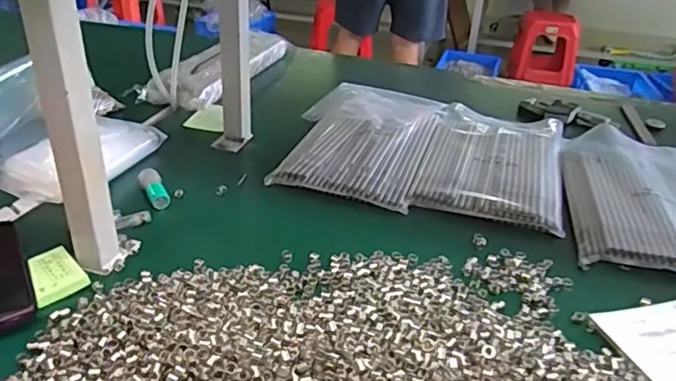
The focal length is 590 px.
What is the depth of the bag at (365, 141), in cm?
86.6
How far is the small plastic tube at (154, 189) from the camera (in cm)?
69.9
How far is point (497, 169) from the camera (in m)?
0.833
